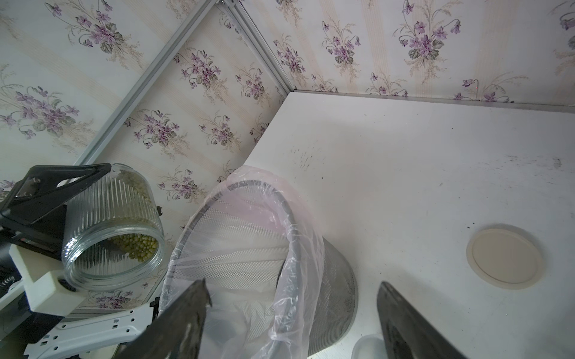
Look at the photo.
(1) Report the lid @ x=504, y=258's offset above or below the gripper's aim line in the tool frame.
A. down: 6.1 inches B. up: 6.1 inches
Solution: A
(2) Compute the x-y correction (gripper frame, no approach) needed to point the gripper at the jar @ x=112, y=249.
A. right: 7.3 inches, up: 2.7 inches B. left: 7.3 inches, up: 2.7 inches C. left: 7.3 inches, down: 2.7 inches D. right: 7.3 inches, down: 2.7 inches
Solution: C
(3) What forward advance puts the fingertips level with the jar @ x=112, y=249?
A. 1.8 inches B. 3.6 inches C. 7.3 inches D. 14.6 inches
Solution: B
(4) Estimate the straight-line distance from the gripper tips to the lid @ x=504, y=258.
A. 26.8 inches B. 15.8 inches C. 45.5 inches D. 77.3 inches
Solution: B
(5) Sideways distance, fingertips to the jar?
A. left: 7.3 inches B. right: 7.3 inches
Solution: A
